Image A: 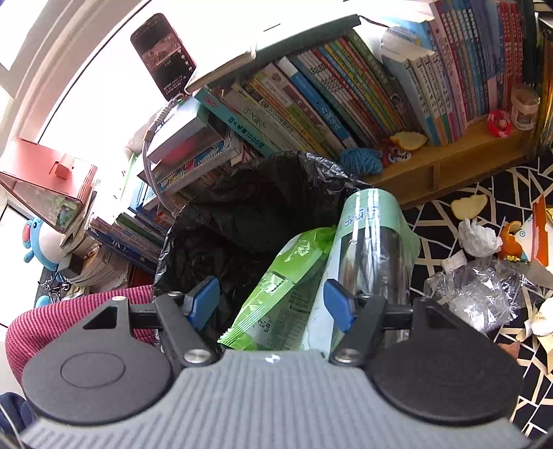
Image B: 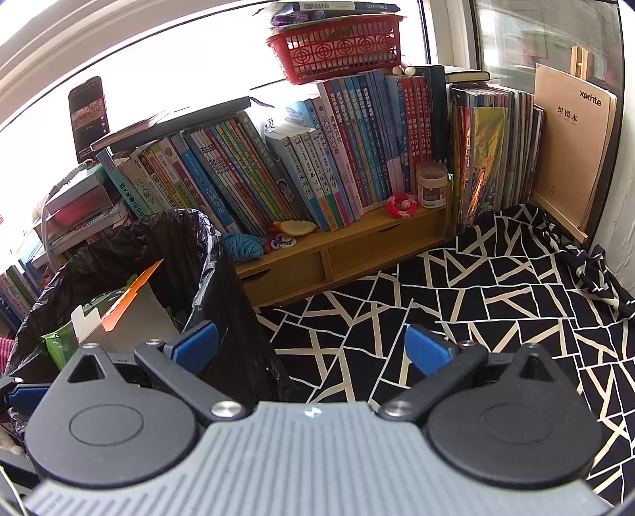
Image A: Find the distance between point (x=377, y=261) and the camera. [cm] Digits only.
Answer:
16.0
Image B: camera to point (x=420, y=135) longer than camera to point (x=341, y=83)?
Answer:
Yes
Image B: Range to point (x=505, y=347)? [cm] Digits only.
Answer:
32.7
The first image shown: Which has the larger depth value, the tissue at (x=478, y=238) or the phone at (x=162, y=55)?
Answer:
phone
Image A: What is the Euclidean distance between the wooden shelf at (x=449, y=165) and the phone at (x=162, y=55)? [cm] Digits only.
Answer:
50.2
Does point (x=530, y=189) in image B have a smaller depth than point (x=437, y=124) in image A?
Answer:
No
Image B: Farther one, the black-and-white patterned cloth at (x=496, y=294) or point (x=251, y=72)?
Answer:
point (x=251, y=72)
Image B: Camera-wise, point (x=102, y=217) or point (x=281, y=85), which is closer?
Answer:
point (x=102, y=217)
